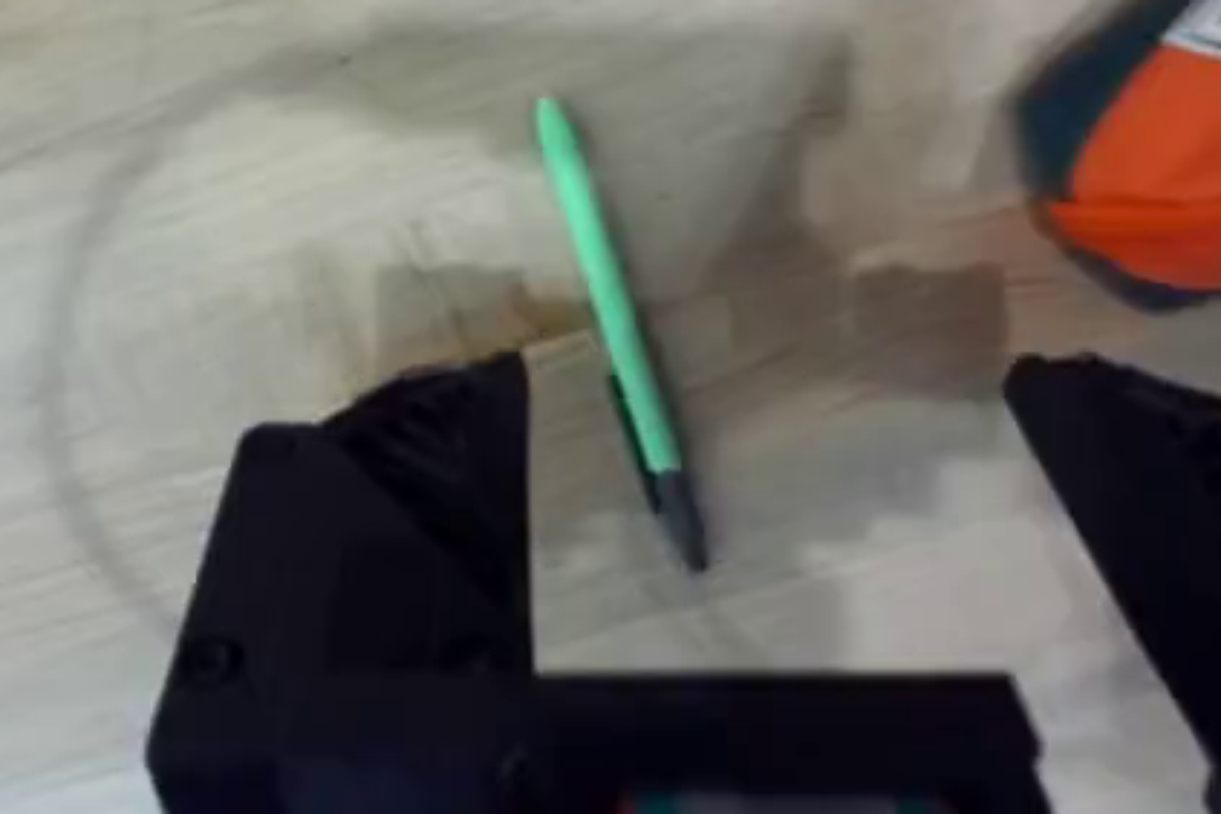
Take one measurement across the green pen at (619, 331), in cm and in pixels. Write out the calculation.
Actual span ≈ 14.7 cm
Edges: (545, 98), (696, 571)
Span in pixels = √((696 − 545)² + (571 − 98)²) = 497 px
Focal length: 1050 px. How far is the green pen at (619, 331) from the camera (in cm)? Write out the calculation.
Depth = focal length × actual span / span in pixels = 1050 × 14.7 / 497 = 31.1 cm
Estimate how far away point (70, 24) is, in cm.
30.0
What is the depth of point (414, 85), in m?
0.304
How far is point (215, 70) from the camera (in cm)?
30.2
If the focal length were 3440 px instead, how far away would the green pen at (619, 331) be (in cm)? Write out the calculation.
Depth = focal length × actual span / span in pixels = 3440 × 14.7 / 497 = 101.7 cm
